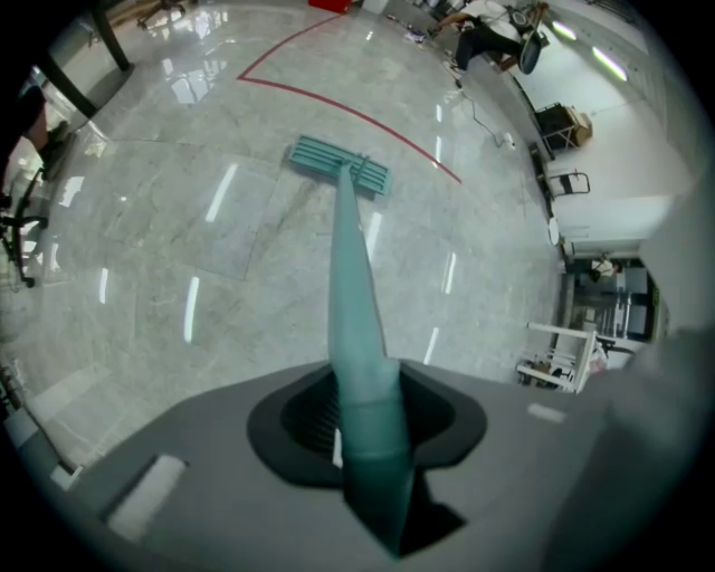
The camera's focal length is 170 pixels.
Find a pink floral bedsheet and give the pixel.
not found
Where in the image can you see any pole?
(352, 292)
